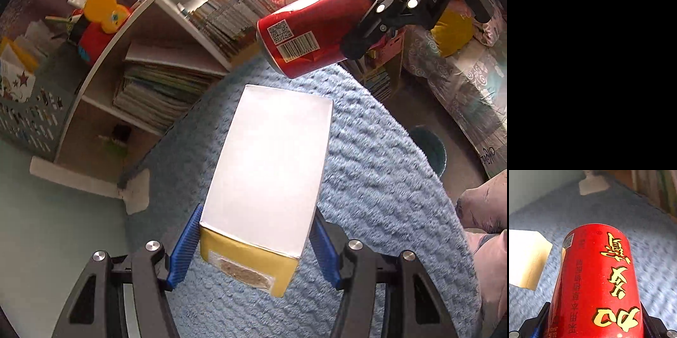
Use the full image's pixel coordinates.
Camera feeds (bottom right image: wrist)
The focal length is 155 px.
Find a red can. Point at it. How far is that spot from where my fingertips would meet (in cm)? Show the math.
Where the fingertips would meet: at (593, 308), depth: about 12.9 cm
Red can: at (595, 293), depth: about 8.2 cm
Ahead = object depth - fingertip depth = 8.2 - 12.9 = -4.7 cm
Right of the fingertips: about 0.0 cm
Down from the fingertips: about -2.2 cm
Straight-line distance = sqrt(ahead^2 + right^2 + down^2) = sqrt((-4.7)^2 + 0.0^2 + (-2.2)^2) = 5.2 cm
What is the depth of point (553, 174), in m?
0.572
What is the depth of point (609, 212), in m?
0.471
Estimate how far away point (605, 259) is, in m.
0.097
